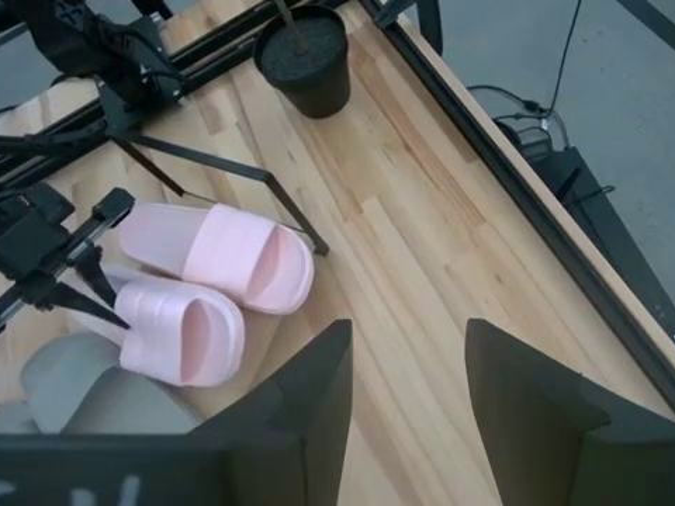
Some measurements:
The real-world distance between the spot at pixel (x=190, y=200) and the pink slides near (x=224, y=250) is approximately 20.7 cm.
The camera sees the pink slides near (x=224, y=250) at a depth of 48.2 cm.
Seen from the camera, the spot at pixel (x=198, y=293) lies at a depth of 45.4 cm.
Between the spot at pixel (x=664, y=392) and the spot at pixel (x=248, y=191), the nearer to the camera turns out to be the spot at pixel (x=664, y=392).
